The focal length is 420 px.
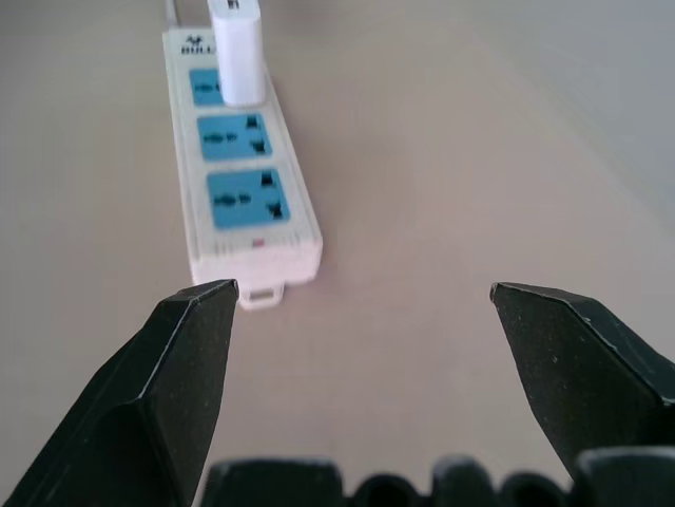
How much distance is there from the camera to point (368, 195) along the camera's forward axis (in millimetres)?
256

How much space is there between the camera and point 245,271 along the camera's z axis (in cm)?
18.7

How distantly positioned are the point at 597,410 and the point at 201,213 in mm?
160

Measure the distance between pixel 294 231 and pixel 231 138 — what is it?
0.211ft

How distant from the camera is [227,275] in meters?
0.18

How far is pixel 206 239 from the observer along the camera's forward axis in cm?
17.8

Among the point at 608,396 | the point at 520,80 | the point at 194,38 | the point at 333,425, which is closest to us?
the point at 608,396

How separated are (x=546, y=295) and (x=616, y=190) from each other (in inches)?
10.98

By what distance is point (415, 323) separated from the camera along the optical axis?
0.695 ft

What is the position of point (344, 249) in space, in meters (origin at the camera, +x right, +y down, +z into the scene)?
(0.007, -0.001, 0.231)

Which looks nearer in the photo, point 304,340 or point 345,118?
point 304,340

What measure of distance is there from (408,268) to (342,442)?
97 millimetres

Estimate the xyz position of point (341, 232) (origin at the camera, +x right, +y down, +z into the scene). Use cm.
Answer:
(0.5, -1.0, 23.7)

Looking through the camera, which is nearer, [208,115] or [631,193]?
[208,115]

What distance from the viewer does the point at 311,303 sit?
0.689ft

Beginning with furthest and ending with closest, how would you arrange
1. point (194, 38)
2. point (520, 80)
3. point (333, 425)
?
point (520, 80) > point (194, 38) > point (333, 425)

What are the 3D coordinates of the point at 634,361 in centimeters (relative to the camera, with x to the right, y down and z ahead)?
(4.6, 1.7, 6.4)

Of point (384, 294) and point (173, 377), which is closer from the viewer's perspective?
point (173, 377)

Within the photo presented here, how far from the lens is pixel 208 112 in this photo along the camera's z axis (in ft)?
0.72

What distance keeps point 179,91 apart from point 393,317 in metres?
0.17

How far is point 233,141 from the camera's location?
0.21 m

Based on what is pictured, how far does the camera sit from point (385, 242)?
9.39 inches

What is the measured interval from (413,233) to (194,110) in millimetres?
138
